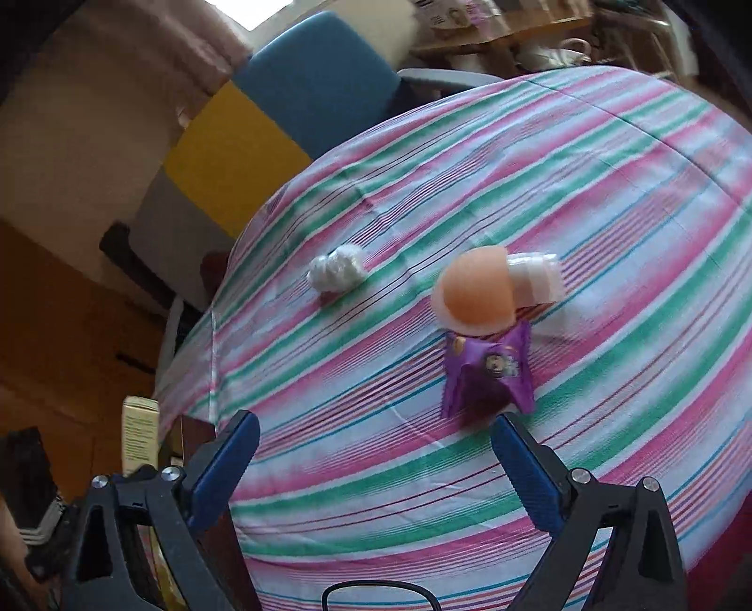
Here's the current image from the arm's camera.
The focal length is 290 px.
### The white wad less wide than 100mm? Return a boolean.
True

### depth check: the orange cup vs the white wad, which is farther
The white wad, it's more distant.

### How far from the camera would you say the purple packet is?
Estimated at 151mm.

